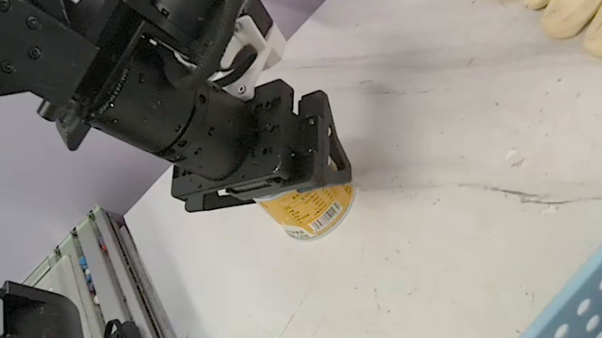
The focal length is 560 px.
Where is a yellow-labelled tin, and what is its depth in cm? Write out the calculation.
Position in the image: (309, 215)
Endpoints: (274, 219), (350, 208)
Size in pixels = √((350 - 274)² + (219 - 208)²) = 77 px
Actual size ≈ 6.3 cm
Depth = focal length × actual size / size in pixels = 560 × 6.3 / 77 = 45.8 cm
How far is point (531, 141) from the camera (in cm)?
40.3
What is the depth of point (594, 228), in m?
0.343
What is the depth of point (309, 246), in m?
0.470
